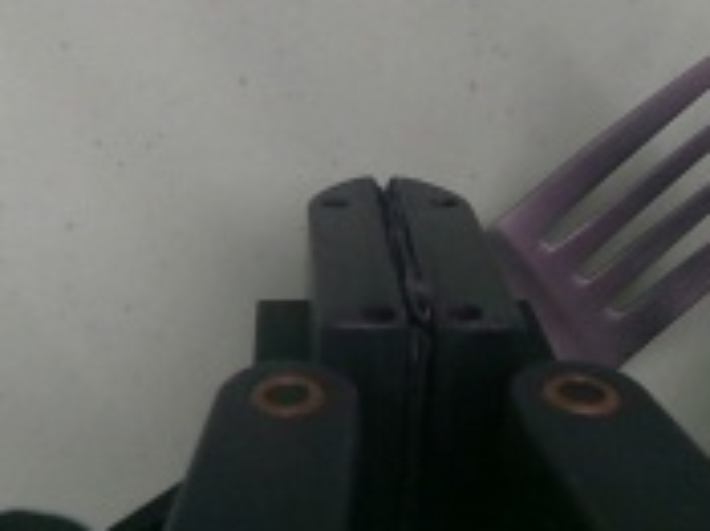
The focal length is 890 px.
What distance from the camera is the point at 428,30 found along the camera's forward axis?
0.12m

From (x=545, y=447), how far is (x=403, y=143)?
0.06m

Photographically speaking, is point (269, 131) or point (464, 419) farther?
point (269, 131)

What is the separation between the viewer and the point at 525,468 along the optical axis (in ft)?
0.22

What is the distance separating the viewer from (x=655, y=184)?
11.8cm

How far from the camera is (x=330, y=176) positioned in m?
0.12

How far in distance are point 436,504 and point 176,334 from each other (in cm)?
4.7

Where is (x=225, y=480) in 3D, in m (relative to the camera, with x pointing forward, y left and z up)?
(0.061, 0.009, -0.014)

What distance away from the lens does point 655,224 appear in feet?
0.39

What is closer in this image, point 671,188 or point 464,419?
point 464,419

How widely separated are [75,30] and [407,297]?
0.208 feet

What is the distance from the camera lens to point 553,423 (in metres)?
0.07

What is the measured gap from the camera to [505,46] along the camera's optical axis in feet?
0.39

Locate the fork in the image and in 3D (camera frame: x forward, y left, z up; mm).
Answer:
[703, 139], at (118, -46, 17)

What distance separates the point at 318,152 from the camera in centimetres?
11.6

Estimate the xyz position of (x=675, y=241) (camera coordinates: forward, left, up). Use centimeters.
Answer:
(11.8, -4.2, 0.3)

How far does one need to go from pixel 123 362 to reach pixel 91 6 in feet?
0.15
